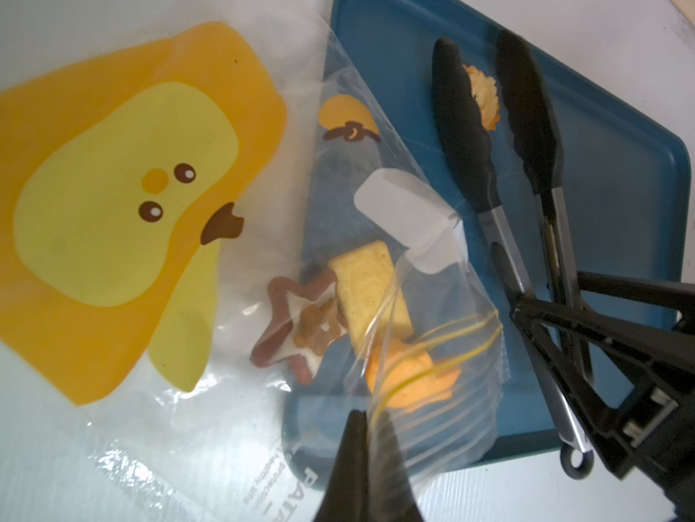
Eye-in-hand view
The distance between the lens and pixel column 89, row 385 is 13.1 cm.
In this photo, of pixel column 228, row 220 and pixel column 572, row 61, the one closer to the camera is pixel column 228, row 220.
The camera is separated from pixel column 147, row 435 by 14.1 cm.
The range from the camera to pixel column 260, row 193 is 15.1 cm.
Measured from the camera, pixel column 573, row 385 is 14.3 cm away.
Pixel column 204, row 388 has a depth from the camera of 14.7 cm.
